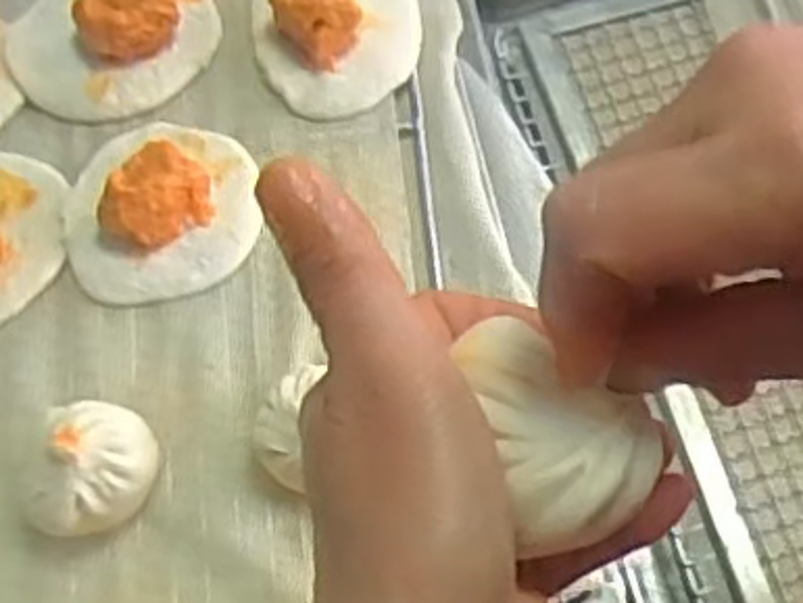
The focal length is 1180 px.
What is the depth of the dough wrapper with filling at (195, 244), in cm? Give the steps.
Edges: (64, 214), (262, 214)
True size ≈ 9.0 cm
Apparent size = 262 - 64 = 198 px
Distance from the camera = focal length × true size / apparent size = 1180 × 9.0 / 198 = 53.6 cm
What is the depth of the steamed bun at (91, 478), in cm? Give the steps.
Edges: (91, 400), (91, 536)
True size ≈ 5.6 cm
Apparent size = 536 - 400 = 136 px
Distance from the camera = focal length × true size / apparent size = 1180 × 5.6 / 136 = 48.6 cm
